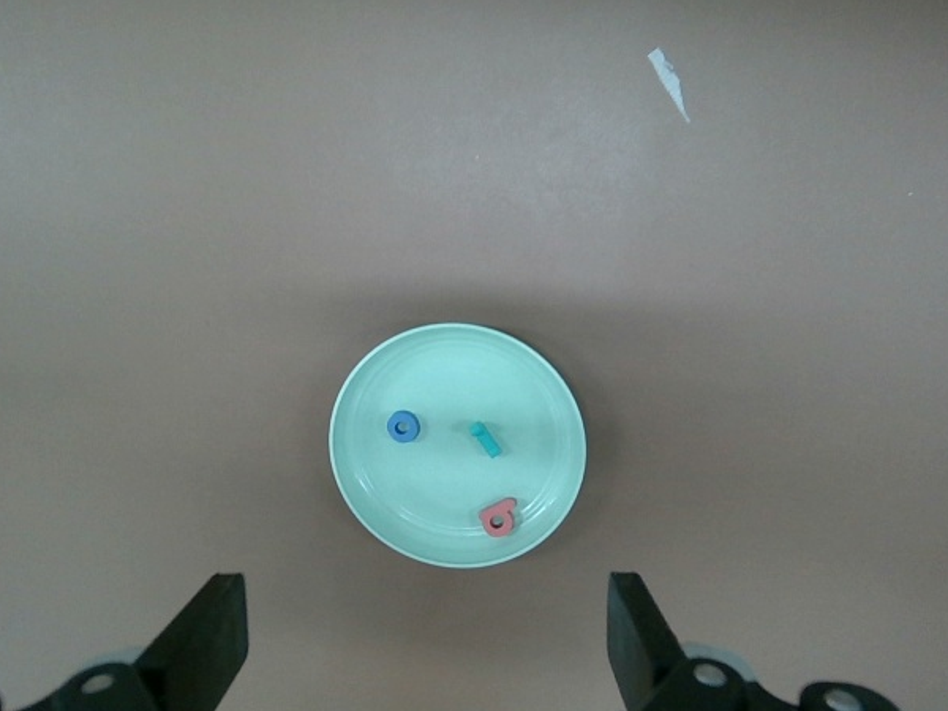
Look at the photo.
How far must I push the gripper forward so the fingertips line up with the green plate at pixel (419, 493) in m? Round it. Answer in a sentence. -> Counting only the direction the gripper points, the green plate is ahead of the jaw tips by 0.33 metres.
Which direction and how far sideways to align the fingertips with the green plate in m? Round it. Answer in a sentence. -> For the fingers to line up with the green plate, the hand should shift 0.03 metres left.
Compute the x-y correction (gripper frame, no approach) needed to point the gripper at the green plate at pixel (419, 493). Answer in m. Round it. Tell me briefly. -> It's 0.03 metres left and 0.08 metres down.
